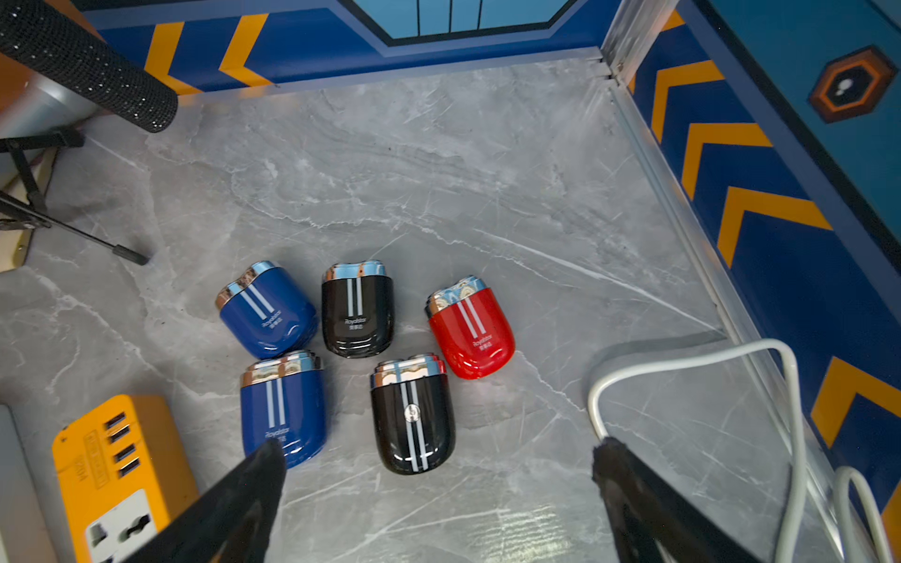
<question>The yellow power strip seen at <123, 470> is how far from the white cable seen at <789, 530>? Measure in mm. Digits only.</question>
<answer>442</answer>
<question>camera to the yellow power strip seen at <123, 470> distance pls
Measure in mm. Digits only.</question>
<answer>197</answer>
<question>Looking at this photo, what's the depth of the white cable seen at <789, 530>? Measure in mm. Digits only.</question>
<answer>217</answer>
